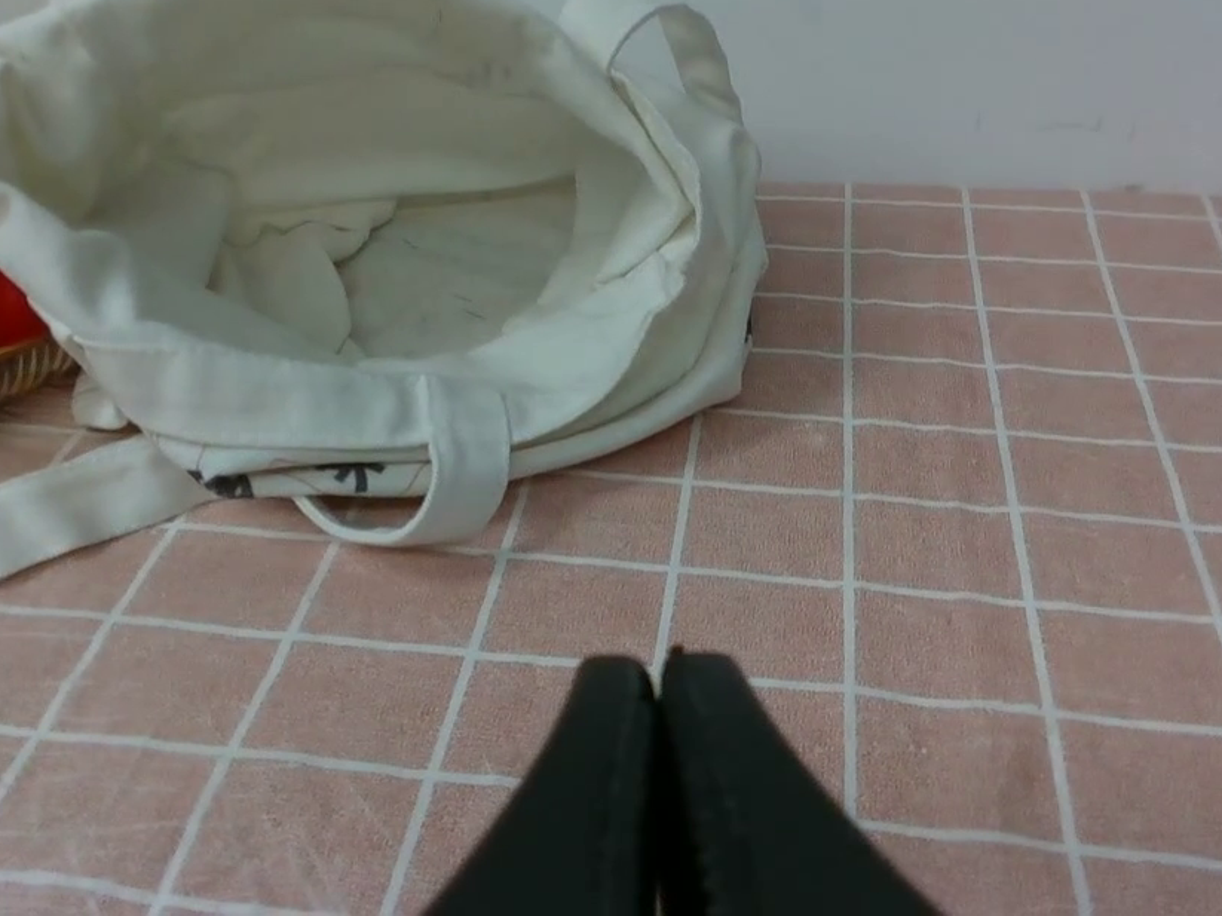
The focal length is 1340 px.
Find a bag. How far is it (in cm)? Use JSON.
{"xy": [370, 235], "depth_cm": 50.9}
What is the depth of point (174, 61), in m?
0.385
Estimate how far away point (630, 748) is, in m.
0.096
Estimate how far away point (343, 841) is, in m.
0.299
